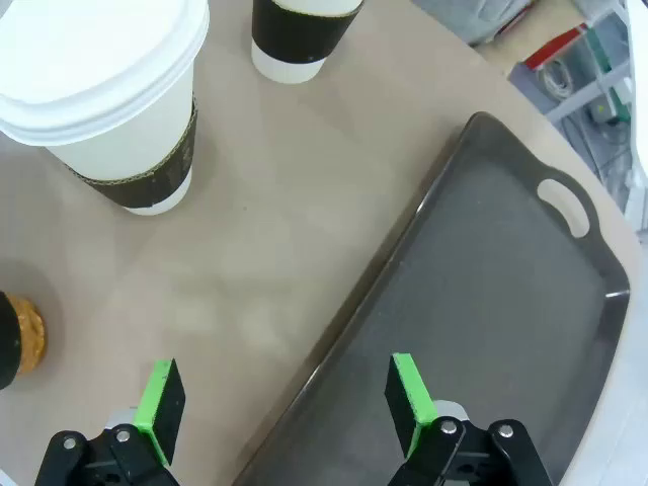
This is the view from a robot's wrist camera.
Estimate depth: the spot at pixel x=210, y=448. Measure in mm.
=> 220 mm
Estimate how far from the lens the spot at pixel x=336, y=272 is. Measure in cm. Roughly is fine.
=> 26 cm
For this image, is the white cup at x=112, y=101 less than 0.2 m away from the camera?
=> Yes
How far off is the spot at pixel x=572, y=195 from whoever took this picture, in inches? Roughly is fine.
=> 14 in
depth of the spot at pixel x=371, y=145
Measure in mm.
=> 286 mm
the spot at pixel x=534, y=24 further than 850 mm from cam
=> No
